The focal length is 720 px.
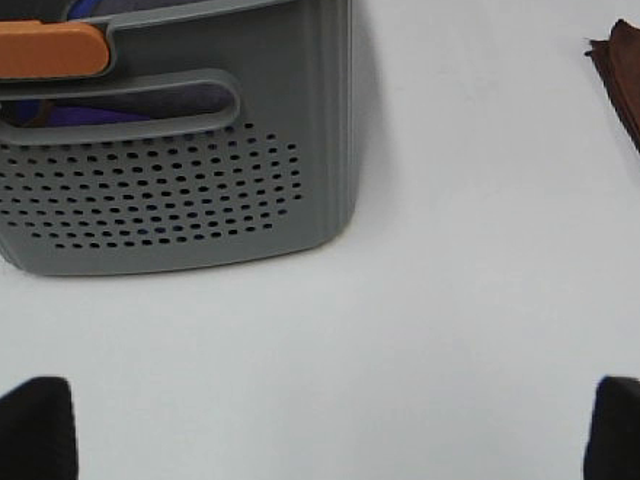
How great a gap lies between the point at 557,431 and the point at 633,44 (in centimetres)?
31.8

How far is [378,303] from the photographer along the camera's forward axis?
1.383ft

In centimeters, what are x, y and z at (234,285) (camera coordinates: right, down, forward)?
(-5.2, 2.8, 43.9)

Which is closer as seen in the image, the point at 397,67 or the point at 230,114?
the point at 230,114

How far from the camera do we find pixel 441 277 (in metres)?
0.430

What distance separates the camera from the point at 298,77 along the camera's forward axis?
1.095 feet

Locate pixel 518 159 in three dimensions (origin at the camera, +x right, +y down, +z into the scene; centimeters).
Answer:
(13.5, -5.5, 48.7)

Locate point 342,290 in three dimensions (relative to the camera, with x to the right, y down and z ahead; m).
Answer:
(0.014, 0.030, 0.430)

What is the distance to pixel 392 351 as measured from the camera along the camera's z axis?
1.314ft

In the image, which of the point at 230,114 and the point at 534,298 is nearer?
the point at 230,114

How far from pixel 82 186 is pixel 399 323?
0.621ft

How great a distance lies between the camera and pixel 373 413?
14.92 inches

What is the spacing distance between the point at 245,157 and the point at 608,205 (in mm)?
238

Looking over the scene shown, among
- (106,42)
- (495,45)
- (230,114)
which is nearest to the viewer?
(106,42)

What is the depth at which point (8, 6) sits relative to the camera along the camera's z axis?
51.9 centimetres

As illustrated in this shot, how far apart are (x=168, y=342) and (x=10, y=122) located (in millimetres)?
146

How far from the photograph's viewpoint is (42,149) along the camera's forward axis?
1.167 feet

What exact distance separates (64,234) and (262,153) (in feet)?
0.424

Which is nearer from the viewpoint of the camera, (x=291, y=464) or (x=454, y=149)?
(x=291, y=464)

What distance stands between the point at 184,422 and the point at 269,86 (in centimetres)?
18.3

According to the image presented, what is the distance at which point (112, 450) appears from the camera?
37.8cm

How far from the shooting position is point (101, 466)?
373 millimetres

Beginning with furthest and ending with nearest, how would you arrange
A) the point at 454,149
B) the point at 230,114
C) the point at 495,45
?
the point at 495,45, the point at 454,149, the point at 230,114
